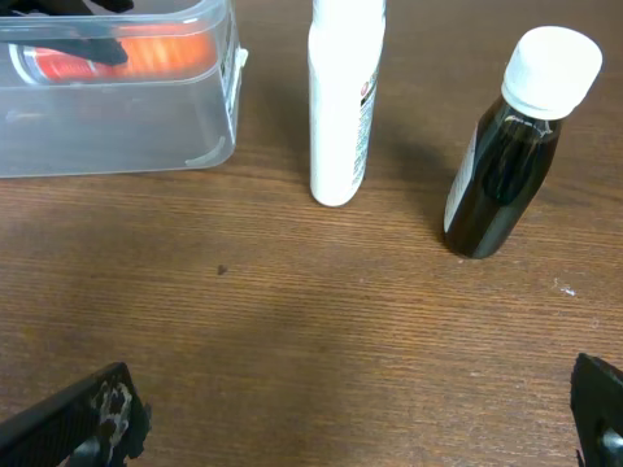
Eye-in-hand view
<question>Determine if the white cap @ [554, 64] sits right or left of the white bottle in the picture.</question>
<answer>right</answer>
<question>Is the white cap @ [554, 64] less than 0.074 m in width?</question>
<answer>Yes.</answer>
